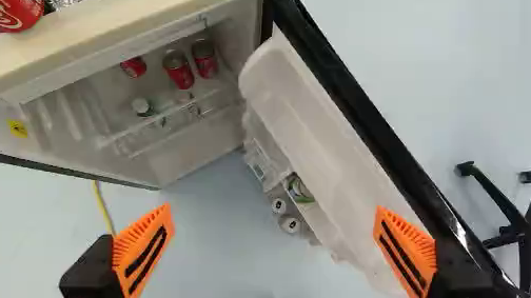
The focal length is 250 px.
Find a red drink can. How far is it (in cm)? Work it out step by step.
Location: (203, 46)
Edges: (201, 39), (207, 78)
Span in the image = √((207 − 201)² + (78 − 39)²) = 39 px
True span ≈ 9.9 cm
Distance from the camera = focal length × true span ÷ span in the image = 250 × 9.9 ÷ 39 = 63.5 cm
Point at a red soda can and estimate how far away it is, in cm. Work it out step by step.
Location: (175, 62)
Edges: (167, 51), (190, 85)
Span in the image = √((190 − 167)² + (85 − 51)²) = 41 px
True span ≈ 9.7 cm
Distance from the camera = focal length × true span ÷ span in the image = 250 × 9.7 ÷ 41 = 59.1 cm
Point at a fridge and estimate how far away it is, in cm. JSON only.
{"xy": [274, 54], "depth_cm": 34.3}
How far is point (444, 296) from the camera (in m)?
0.110
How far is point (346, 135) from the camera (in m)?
0.327
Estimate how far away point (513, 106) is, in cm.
126.8
